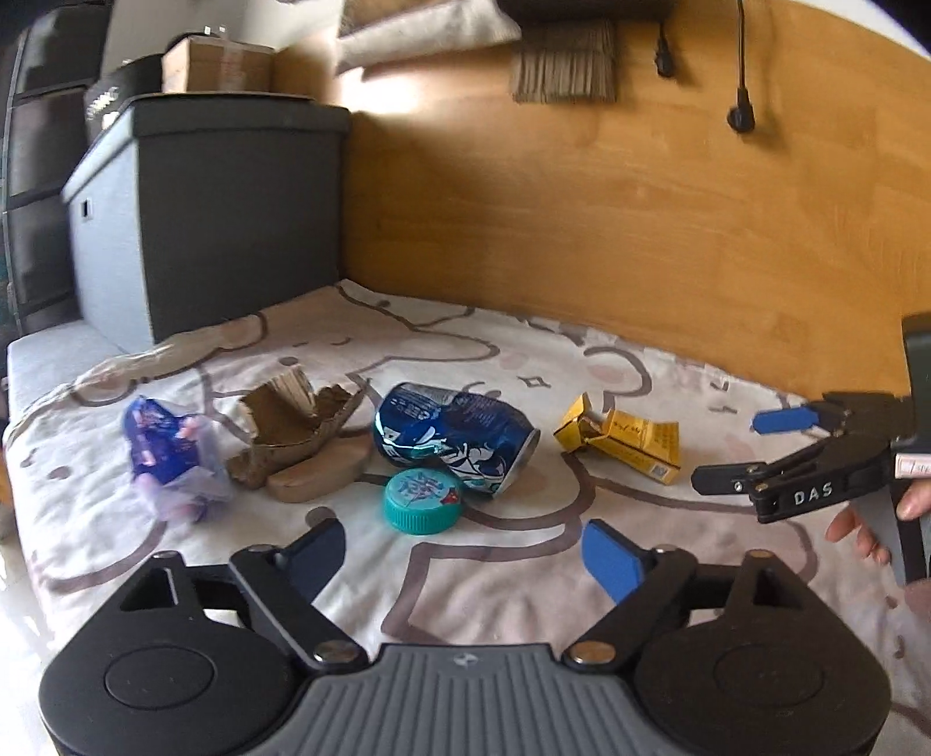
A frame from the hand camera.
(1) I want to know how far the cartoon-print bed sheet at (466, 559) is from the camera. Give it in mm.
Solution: 240 millimeters from the camera.
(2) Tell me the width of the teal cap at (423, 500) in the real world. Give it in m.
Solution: Maybe 0.048 meters.
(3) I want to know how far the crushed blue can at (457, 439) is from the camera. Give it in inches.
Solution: About 10.1 inches.
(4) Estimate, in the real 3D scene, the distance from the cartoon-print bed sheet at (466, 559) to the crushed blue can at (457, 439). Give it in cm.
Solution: It comes to 7.0 centimeters.
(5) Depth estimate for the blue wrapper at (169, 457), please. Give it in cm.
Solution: The depth is 24.2 centimeters.
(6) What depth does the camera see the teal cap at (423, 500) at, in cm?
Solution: Its depth is about 25.8 centimeters.
